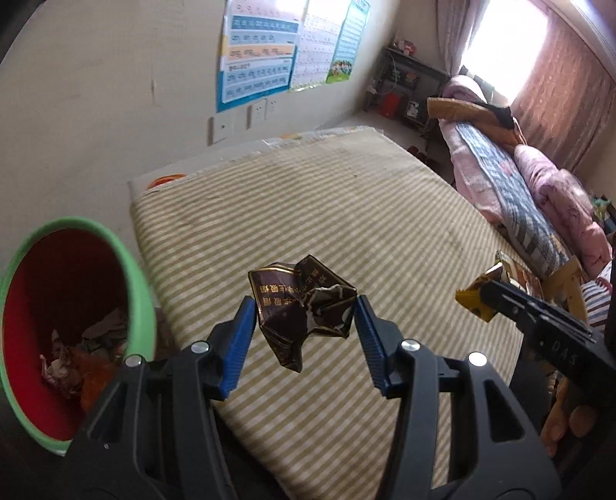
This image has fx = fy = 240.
pixel (384, 77) observed depth: 75 inches.
pixel (453, 130) behind pixel (383, 259) (depth): 29 inches.
the yellow wrapper located at (476, 296) distance from viewpoint: 6 inches.
the crumpled dark brown wrapper located at (304, 304) depth (from camera): 4 inches.
depth at pixel (283, 431): 5 inches.
depth at pixel (307, 374): 7 inches.
